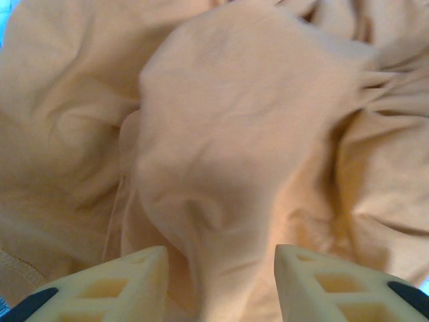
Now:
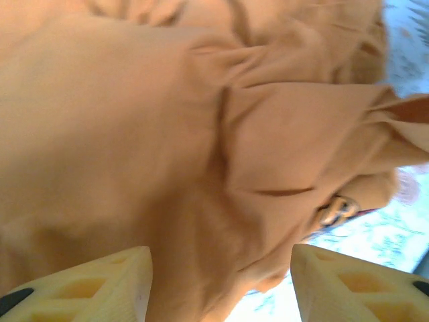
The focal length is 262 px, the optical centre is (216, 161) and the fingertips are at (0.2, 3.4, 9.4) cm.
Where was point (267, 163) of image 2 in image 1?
[399, 198]
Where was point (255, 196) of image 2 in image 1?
[382, 229]
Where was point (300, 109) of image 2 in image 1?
out of view
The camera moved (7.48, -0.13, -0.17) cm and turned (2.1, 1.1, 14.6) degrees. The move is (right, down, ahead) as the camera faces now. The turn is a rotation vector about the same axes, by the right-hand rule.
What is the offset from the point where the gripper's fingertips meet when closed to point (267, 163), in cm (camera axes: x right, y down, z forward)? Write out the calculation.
Match in image 1: (399, 198)
Lens distortion: small
Without the rotation = (399, 198) rotated by (-2.1, -1.1, -14.6) degrees = (397, 161)
Disparity in x = 397 − 267 = 130 px
Pixels from centre = 397 − 216 = 181 px
Depth = (focal length × move right − pixels from centre × move ahead) ÷ disparity = (262 × 7.48 − 181 × (-0.17)) ÷ 130 = (1959.76 − (-30.77)) ÷ 130 = 1990.53 ÷ 130 = 15.3 cm
Right of the camera = (x − centre x) × depth ÷ focal length = (267 − 216) × 15.3 ÷ 262 = 3.0 cm
Down from the camera = (y − centre y) × depth ÷ focal length = (163 − 161) × 15.3 ÷ 262 = 0.1 cm
Offset = (right, down, depth) − fingertips = (3.0, 0.1, 15.3) − (0.2, 3.4, 9.4) = (2.8, -3.3, 5.9) cm
Would the fingertips close on that exact spot? no
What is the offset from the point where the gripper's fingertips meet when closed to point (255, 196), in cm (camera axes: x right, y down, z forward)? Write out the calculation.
Match in image 1: (382, 229)
Lens distortion: small
Without the rotation = (382, 229) rotated by (-2.1, -1.1, -14.6) degrees = (389, 195)
Disparity in x = 389 − 255 = 134 px
Pixels from centre = 389 − 216 = 173 px
Depth = (focal length × move right − pixels from centre × move ahead) ÷ disparity = (262 × 7.48 − 173 × (-0.17)) ÷ 134 = (1959.76 − (-29.41)) ÷ 134 = 1989.17 ÷ 134 = 14.8 cm
Right of the camera = (x − centre x) × depth ÷ focal length = (255 − 216) × 14.8 ÷ 262 = 2.2 cm
Down from the camera = (y − centre y) × depth ÷ focal length = (196 − 161) × 14.8 ÷ 262 = 2.0 cm
Offset = (right, down, depth) − fingertips = (2.2, 2.0, 14.8) − (0.2, 3.4, 9.4) = (2.0, -1.4, 5.4) cm
Would the fingertips close on that exact spot? no
